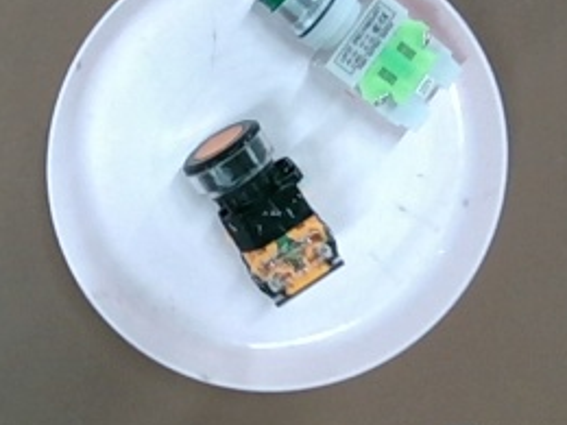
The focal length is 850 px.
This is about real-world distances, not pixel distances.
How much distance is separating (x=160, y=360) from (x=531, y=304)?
166 millimetres

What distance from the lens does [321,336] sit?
36.9 centimetres

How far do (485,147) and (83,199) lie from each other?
0.17m

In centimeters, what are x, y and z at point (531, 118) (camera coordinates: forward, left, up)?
(36.5, -10.6, 4.1)

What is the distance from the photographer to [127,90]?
12.99 inches

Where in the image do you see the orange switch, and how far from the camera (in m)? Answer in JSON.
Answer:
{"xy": [264, 214], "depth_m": 0.326}

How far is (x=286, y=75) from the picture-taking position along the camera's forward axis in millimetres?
341

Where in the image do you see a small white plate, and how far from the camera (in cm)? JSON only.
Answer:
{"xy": [131, 175], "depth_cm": 33.9}

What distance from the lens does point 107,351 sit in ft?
1.17

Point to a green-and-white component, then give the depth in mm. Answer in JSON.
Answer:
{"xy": [356, 31], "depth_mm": 312}

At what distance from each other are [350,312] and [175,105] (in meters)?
0.12

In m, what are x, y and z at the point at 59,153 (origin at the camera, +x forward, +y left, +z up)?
(0.326, 0.087, 0.023)

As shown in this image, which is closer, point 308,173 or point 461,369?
point 308,173

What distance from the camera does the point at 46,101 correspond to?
1.074 feet

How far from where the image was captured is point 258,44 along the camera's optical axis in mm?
336

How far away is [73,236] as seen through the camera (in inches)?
13.15

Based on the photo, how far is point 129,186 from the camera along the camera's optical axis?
340mm

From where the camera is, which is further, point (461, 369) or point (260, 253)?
point (461, 369)

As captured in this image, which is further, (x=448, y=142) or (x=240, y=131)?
(x=448, y=142)

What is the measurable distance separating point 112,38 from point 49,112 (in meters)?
0.04
